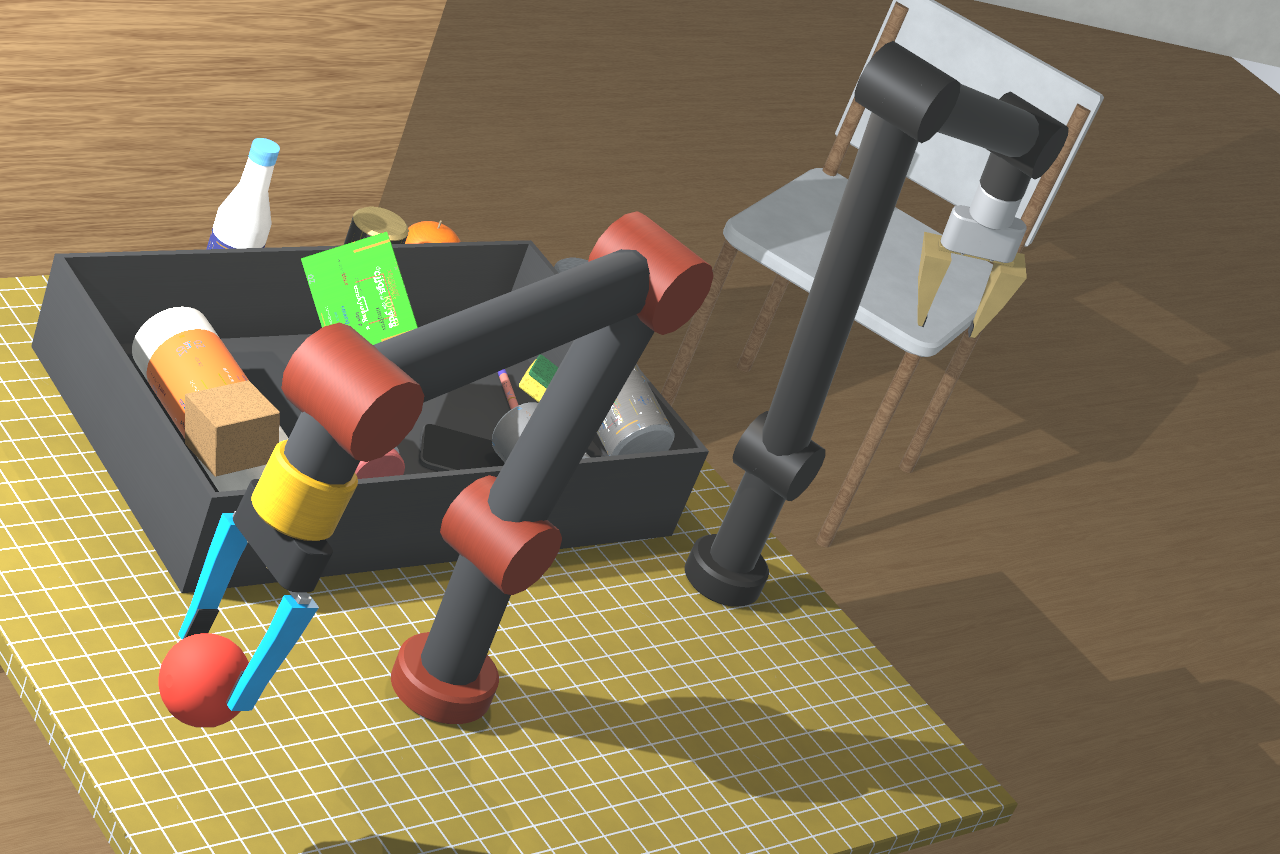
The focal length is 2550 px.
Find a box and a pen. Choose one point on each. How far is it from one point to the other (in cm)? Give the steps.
Box: at (231, 427), depth: about 246.6 cm
Pen: at (508, 389), depth: about 293.3 cm
Offset in the image plane: about 24.7 cm
Depth offset = 293.3 - 246.6 = 46.7 cm
Straight-line distance = sqrt(offset in the image plane^2 + depth offset^2) = sqrt(24.7^2 + 46.7^2) = 52.8 cm
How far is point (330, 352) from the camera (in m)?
2.005
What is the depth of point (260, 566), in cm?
250.2
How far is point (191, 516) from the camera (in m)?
2.440
